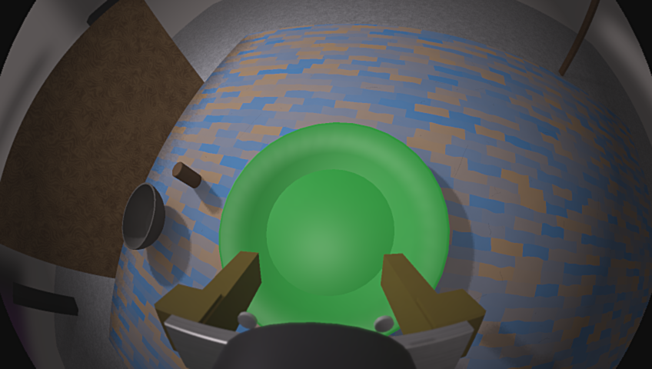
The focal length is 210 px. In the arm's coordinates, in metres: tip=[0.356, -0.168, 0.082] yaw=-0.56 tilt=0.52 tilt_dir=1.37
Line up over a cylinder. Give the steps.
Cylinder: at (186, 175)
Going straight down, the gripper lands at: (339, 270)
Gap right in the image ~ -0.201 m
Gap up in the image ~ 0.106 m
Image right, in the arm's axes = (cos(yaw), sin(yaw)) = (cos(-0.56), sin(-0.56)) = (0.847, -0.531)
Image up, in the arm's axes = (-sin(yaw), cos(yaw)) = (0.531, 0.847)
Move = gap right * image right + gap up * image up = -0.201 * (0.847, -0.531) + 0.106 * (0.531, 0.847) = (-0.114, 0.197) m
New position = tip + move = (0.356, -0.168) + (-0.114, 0.197) = (0.242, 0.029) m
Length of the move = sqrt((-0.114)**2 + 0.197**2) = 0.228 m
Lined up to begin with (within 0.02 m)? 0.228 >= 0.02, so no
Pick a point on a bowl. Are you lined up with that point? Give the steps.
Bowl: at (143, 217)
Going straight down, the gripper lands at: (339, 270)
Gap right in the image ~ -0.328 m
Gap up in the image ~ 0.049 m
Image right, in the arm's axes = (cos(yaw), sin(yaw)) = (cos(-0.56), sin(-0.56)) = (0.847, -0.531)
Image up, in the arm's axes = (-sin(yaw), cos(yaw)) = (0.531, 0.847)
Move = gap right * image right + gap up * image up = -0.328 * (0.847, -0.531) + 0.049 * (0.531, 0.847) = (-0.252, 0.216) m
New position = tip + move = (0.356, -0.168) + (-0.252, 0.216) = (0.104, 0.048) m
Length of the move = sqrt((-0.252)**2 + 0.216**2) = 0.332 m
Lined up (within 0.02 m)? 0.332 >= 0.02, so no
